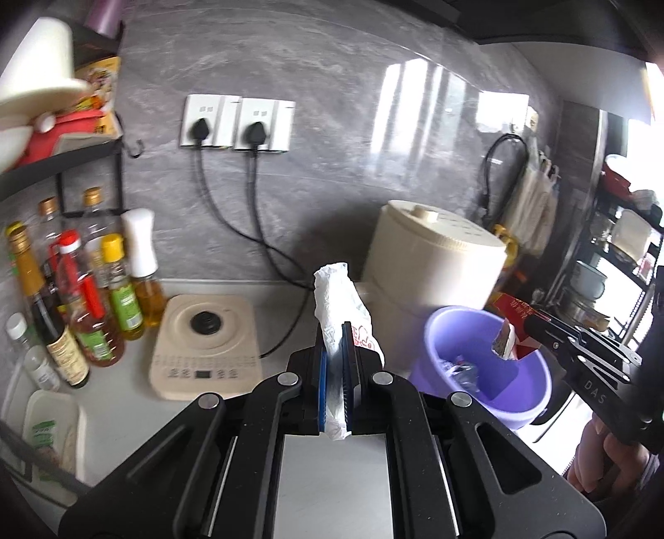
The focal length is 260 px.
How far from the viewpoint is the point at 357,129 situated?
0.400m

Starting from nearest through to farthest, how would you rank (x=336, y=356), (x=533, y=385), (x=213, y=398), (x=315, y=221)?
1. (x=213, y=398)
2. (x=336, y=356)
3. (x=533, y=385)
4. (x=315, y=221)

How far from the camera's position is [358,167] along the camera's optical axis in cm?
43.9

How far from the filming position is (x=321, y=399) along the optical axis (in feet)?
0.232

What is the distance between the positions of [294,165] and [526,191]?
1.969 ft

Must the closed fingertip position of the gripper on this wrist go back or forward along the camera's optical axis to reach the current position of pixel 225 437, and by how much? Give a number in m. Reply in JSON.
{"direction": "back", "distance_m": 0.075}

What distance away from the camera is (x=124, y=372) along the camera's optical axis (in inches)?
10.85

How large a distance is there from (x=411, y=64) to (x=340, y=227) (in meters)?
0.364

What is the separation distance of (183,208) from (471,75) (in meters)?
0.654

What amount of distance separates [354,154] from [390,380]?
16.69 inches

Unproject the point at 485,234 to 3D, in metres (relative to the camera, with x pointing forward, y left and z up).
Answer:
(0.375, -0.262, 0.054)

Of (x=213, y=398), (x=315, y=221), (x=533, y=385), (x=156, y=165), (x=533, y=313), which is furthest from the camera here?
(x=315, y=221)

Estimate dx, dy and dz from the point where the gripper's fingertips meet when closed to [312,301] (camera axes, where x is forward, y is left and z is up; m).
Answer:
(0.404, 0.039, -0.038)

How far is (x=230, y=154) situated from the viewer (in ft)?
1.183

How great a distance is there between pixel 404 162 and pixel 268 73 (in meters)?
0.304

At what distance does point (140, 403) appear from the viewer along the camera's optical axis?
0.808 feet

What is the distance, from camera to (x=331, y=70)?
13.07 inches

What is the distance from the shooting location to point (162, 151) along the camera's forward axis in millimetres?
316

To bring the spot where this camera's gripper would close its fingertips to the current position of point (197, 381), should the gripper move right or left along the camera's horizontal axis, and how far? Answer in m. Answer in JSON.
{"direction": "left", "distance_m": 0.184}

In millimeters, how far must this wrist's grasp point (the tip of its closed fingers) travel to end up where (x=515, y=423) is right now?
214

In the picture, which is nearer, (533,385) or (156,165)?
(533,385)

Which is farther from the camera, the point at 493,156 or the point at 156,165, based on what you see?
the point at 493,156

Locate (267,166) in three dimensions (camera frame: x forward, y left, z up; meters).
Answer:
(0.391, 0.106, 0.167)

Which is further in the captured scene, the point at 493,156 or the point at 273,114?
the point at 493,156

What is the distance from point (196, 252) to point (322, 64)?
0.401 meters

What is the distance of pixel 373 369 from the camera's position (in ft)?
0.279

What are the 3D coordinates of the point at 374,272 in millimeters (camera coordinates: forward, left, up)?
(411, -70, -9)
